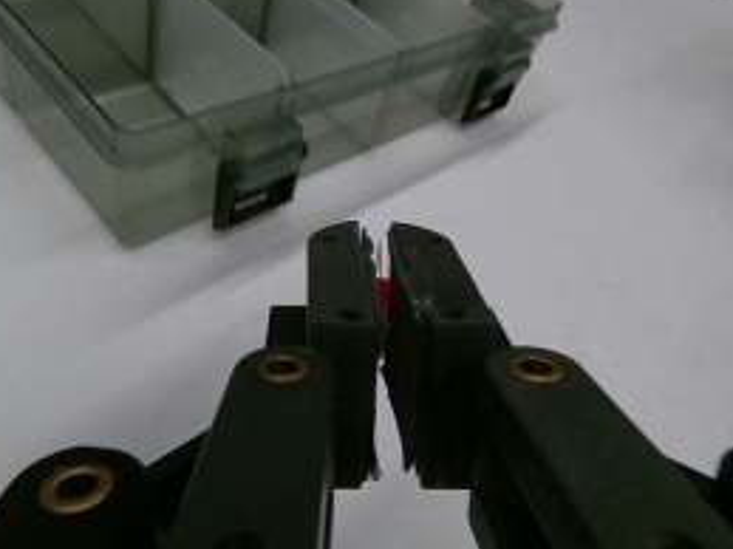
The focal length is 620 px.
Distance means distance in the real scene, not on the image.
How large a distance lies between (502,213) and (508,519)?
0.523 ft

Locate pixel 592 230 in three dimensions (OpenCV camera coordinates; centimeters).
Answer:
(8.4, -1.6, 23.2)

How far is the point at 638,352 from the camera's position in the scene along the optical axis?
0.650 feet

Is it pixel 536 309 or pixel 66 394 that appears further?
pixel 536 309

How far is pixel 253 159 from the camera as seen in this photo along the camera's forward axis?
6.31 inches

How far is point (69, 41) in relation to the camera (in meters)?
0.209

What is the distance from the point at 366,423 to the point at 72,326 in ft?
0.316

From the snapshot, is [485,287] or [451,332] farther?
[485,287]

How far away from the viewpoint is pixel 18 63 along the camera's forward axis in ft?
0.524

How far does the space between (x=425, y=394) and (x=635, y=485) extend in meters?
0.030

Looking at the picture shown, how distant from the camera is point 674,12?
0.407 meters

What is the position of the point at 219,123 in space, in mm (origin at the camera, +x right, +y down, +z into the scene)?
(-36, -37, 149)

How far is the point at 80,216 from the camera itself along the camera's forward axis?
0.167 m

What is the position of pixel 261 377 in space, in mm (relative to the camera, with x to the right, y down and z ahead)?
(-12, 12, 71)

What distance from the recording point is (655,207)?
254 millimetres

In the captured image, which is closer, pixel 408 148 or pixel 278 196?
pixel 278 196

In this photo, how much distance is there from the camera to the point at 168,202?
0.160 m

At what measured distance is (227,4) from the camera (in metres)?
0.210

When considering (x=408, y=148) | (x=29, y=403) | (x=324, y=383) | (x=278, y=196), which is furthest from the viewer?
(x=408, y=148)

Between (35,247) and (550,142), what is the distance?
0.658 feet

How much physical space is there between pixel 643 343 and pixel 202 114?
0.500 ft

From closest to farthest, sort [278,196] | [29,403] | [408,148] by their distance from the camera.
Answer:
[29,403] < [278,196] < [408,148]

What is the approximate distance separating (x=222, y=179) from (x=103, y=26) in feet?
0.283
